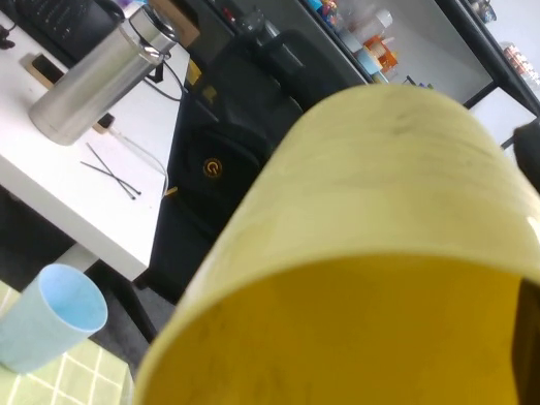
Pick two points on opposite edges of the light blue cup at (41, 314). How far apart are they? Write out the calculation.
Physical size ≈ 7.4 cm
Opposite edges: (25, 289), (65, 350)
Size in the image = √((65 − 25)² + (350 − 289)²) = 73 px
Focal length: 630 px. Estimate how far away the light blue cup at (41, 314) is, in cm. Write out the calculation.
Distance = focal length × physical size ÷ size in the image = 630 × 7.4 ÷ 73 = 63.9 cm
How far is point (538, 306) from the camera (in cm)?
10.4
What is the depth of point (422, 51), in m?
2.237
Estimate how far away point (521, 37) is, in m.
2.356
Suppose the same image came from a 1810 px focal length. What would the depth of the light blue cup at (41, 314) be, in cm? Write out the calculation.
Distance = focal length × physical size ÷ size in the image = 1810 × 7.4 ÷ 73 = 183.5 cm
